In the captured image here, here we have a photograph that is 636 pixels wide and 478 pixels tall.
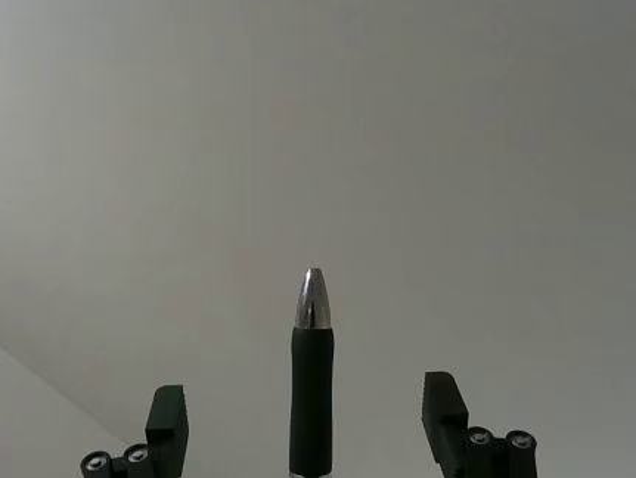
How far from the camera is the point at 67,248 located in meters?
0.53

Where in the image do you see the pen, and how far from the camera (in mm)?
(312, 373), 154 mm

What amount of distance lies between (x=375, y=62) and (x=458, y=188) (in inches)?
3.17

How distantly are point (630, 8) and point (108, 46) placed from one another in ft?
0.92

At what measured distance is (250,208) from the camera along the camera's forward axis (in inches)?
15.43

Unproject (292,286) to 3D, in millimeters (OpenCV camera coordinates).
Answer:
(-19, 35, 428)

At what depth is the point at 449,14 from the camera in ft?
0.83

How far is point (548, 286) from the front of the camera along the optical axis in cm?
33.1

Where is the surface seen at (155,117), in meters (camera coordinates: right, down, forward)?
(-0.106, -0.080, 0.373)

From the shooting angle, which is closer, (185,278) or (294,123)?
(294,123)

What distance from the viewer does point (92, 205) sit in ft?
1.55

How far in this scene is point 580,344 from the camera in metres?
0.35

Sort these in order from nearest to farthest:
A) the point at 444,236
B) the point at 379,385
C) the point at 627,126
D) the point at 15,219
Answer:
the point at 627,126 < the point at 444,236 < the point at 379,385 < the point at 15,219

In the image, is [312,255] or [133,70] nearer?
[133,70]

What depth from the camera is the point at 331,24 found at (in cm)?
28.0

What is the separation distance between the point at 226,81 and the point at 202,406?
1.362 ft

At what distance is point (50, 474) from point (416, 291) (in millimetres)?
614

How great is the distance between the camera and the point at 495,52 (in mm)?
257
